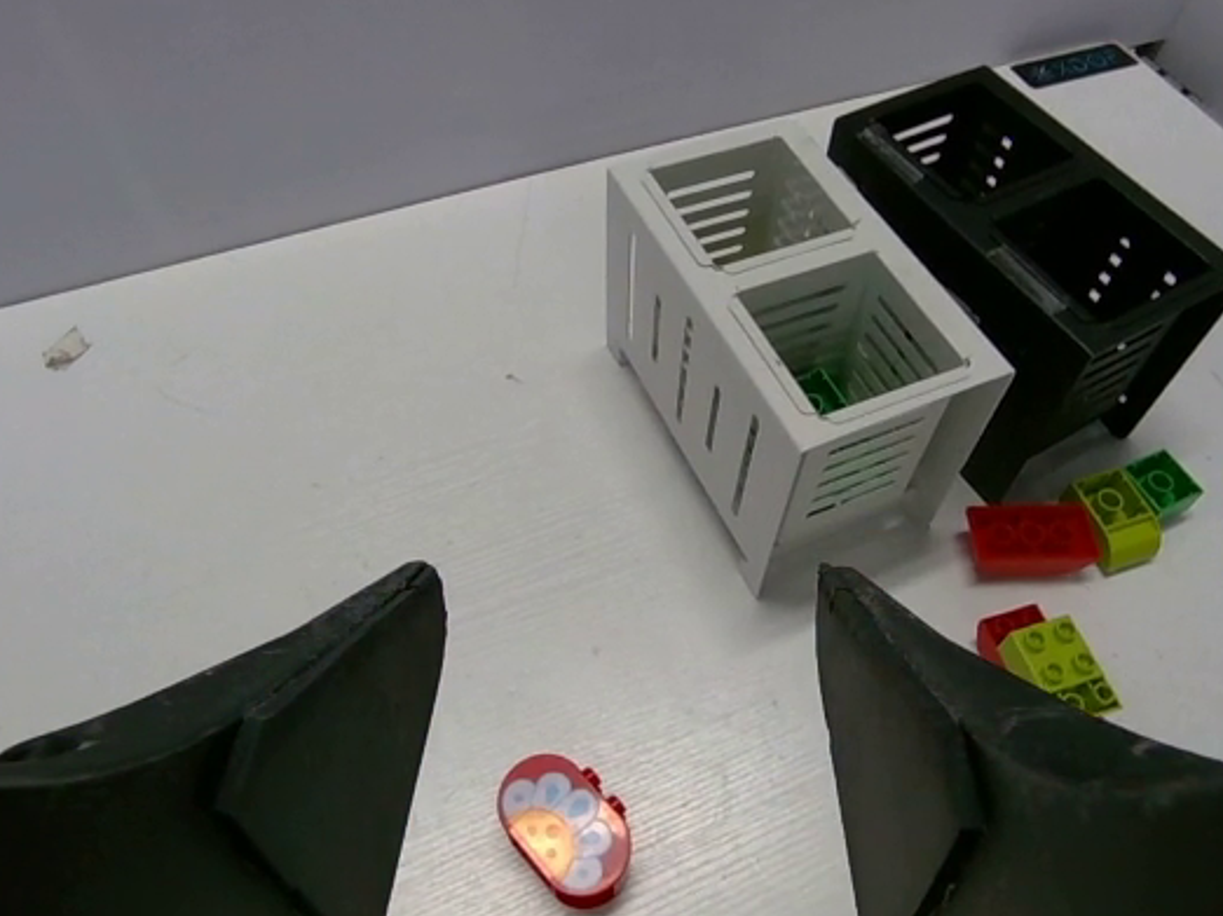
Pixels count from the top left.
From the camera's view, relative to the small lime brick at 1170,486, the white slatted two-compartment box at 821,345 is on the left.
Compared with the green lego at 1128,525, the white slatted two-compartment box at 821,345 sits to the left in the photo.
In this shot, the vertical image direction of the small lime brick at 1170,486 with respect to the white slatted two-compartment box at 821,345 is down.
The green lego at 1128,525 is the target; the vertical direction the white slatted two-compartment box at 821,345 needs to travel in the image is down.
